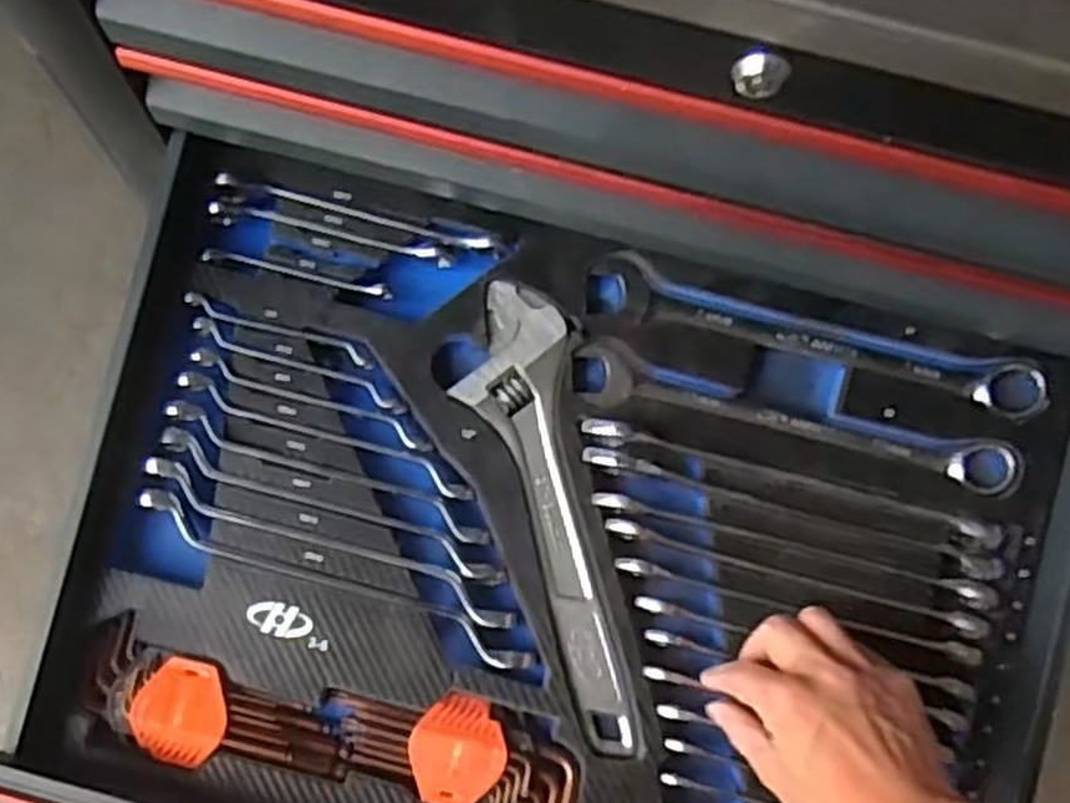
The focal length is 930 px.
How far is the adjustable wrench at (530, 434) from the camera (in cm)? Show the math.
Opposite edges: (512, 280), (596, 751)
Actual size across the line of sight ≈ 29.0 cm
Size in the image = √((596 - 512)² + (751 - 280)²) = 478 px
Depth = focal length · actual size / size in the image = 930 · 29.0 / 478 = 56.4 cm
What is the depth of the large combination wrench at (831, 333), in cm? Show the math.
Opposite edges: (586, 295), (1050, 404)
Actual size across the line of sight ≈ 29.2 cm
Size in the image = √((1050 - 586)² + (404 - 295)²) = 477 px
Depth = focal length · actual size / size in the image = 930 · 29.2 / 477 = 56.9 cm
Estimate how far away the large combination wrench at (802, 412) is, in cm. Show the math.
Opposite edges: (585, 350), (1022, 458)
Actual size across the line of sight ≈ 27.4 cm
Size in the image = √((1022 - 585)² + (458 - 350)²) = 450 px
Depth = focal length · actual size / size in the image = 930 · 27.4 / 450 = 56.6 cm
